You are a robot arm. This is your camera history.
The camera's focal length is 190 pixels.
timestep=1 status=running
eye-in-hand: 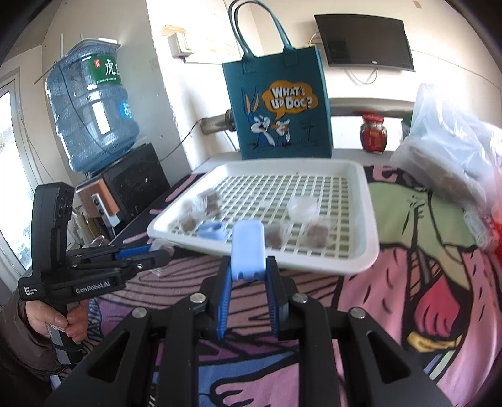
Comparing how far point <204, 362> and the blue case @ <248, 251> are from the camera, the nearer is the blue case @ <248, 251>.
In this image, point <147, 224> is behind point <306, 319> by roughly 11.7 inches.
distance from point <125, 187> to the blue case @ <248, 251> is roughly 19.1 inches
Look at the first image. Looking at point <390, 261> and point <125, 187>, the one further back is point <125, 187>.
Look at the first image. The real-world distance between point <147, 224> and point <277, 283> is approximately 13.8 inches.
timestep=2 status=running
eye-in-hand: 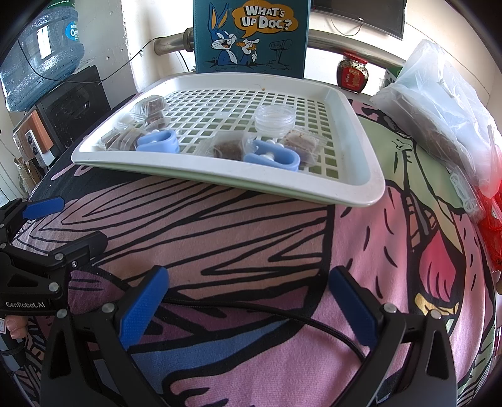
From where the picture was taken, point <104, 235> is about 4.7 inches away.
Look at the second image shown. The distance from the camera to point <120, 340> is 1.7 inches.
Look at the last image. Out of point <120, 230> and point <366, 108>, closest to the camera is point <120, 230>.
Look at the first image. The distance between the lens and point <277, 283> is 3.5 inches.
